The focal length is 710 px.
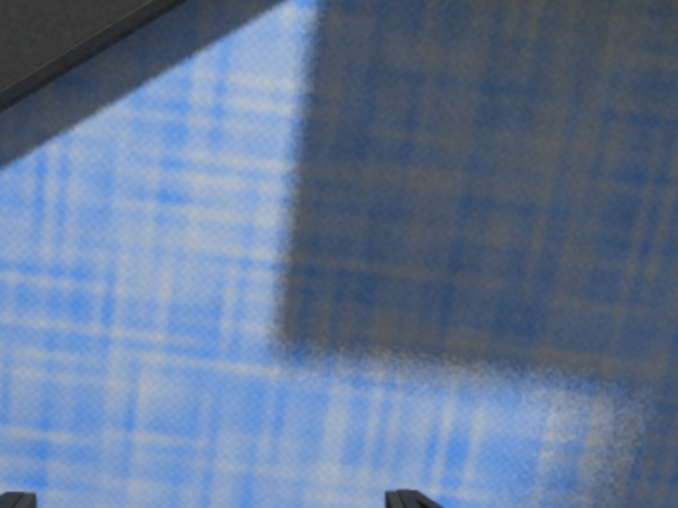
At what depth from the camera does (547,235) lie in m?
0.143

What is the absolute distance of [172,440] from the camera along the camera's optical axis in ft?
0.462

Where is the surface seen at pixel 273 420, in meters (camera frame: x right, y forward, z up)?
(-0.013, 0.143, -0.034)

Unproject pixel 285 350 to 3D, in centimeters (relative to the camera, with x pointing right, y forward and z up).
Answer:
(-1.1, 14.1, -1.9)

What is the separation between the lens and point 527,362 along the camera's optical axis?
0.481ft

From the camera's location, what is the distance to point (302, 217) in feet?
0.450

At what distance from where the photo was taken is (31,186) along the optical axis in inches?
5.13

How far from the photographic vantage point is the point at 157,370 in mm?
138

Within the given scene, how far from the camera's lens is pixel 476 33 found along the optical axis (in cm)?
13.6

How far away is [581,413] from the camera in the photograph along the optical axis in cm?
15.0

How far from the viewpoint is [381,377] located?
14.4cm

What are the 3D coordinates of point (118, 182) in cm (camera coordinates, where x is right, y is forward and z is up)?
(-4.2, 13.2, 1.4)
